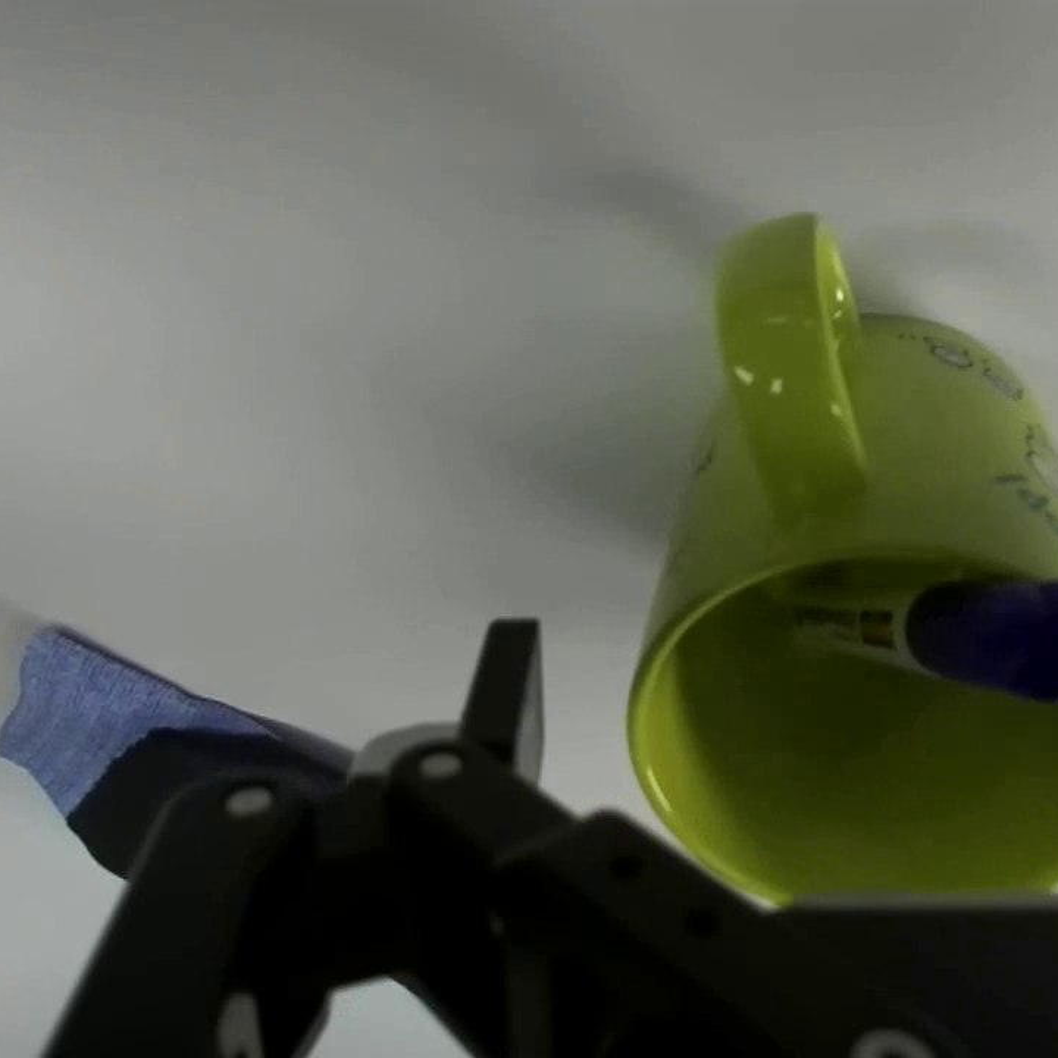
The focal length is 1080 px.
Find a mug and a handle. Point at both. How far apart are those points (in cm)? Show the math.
Mug: at (841, 773), depth ≈ 23.4 cm
Handle: at (782, 291), depth ≈ 16.9 cm
Offset across the image ≈ 9.3 cm
Depth offset = 23.4 − 16.9 = 6.5 cm
Total distance = √(offset across the image² + depth offset²) = √(9.3² + 6.5²) = 11.3 cm
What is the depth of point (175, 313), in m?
0.272
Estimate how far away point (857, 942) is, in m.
0.090
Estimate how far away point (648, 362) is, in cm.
25.8
